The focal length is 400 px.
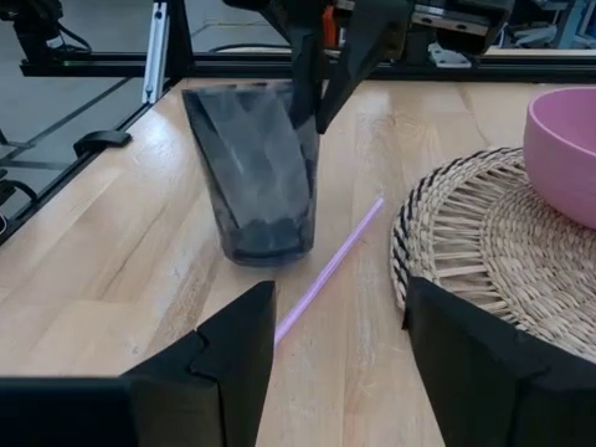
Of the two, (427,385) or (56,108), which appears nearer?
(427,385)

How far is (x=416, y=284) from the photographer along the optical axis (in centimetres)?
10.0

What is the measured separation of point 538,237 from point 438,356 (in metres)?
0.262

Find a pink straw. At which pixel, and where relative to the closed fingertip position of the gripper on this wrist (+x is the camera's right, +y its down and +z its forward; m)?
[333,262], offset (0.015, 0.009, 0.183)

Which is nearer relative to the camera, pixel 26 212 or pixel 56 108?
pixel 26 212

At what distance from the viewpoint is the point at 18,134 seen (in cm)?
245.0

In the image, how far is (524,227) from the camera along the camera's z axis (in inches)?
12.15

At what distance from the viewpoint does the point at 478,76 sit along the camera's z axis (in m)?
0.589

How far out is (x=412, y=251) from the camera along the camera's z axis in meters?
0.294

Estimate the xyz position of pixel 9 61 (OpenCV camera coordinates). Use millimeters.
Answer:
(-2405, -1350, 3332)

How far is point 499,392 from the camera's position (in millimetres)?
64

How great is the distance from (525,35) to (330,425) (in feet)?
12.614

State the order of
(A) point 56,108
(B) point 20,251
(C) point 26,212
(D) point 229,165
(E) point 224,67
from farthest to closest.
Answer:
(A) point 56,108, (E) point 224,67, (C) point 26,212, (B) point 20,251, (D) point 229,165

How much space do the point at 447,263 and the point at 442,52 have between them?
0.450 meters

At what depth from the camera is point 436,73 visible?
597 millimetres

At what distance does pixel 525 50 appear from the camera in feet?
2.227

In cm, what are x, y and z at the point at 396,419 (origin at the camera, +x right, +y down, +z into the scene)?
(5.0, 9.8, 20.1)

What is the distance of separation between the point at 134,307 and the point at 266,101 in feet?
0.523
